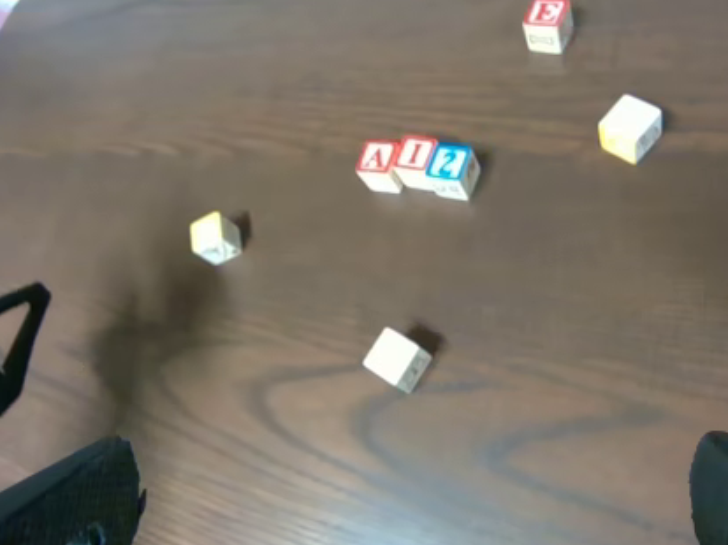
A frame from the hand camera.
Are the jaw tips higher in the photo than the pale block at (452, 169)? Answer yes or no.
No.
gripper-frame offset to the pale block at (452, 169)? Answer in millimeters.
You'd move 32 mm right, 38 mm down and 347 mm forward.
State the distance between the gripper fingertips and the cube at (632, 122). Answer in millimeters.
The gap is 359 mm.
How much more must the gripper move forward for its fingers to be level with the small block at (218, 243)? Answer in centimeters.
That'd be 38.1 cm.
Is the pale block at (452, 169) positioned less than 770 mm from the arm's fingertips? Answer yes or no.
Yes.
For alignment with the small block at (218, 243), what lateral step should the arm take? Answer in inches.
Around 6.4 in left.
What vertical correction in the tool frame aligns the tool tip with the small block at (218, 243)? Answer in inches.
Move 4.4 in down.
